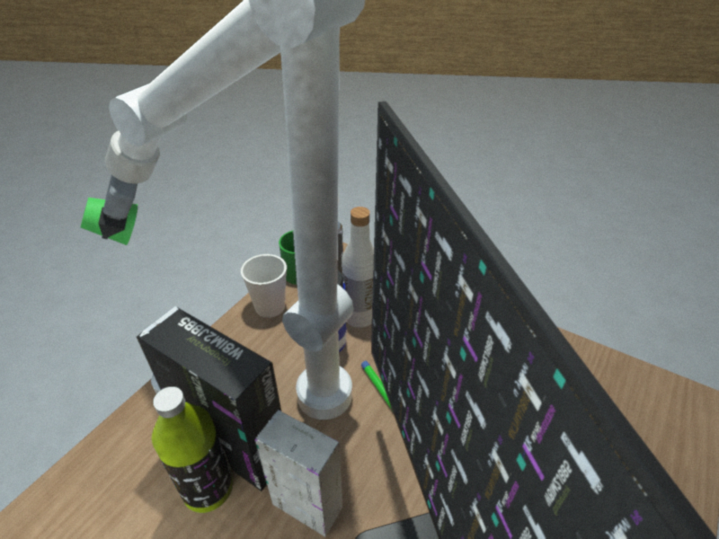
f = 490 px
From the viewpoint of this photo, the box @ (216, 384) is 533 millimetres away.
From the viewpoint of this photo, the bottle @ (359, 268) is 790 millimetres away.
From the viewpoint of this photo, the cup @ (267, 292) is 847 millimetres away.
The distance between the lens and pixel (330, 357) is 677 millimetres.
A straight line from the cup @ (267, 292) to pixel (330, 357) would be 224 millimetres long.
The distance of pixel (258, 247) from the box @ (216, 384) is about 1589 millimetres.
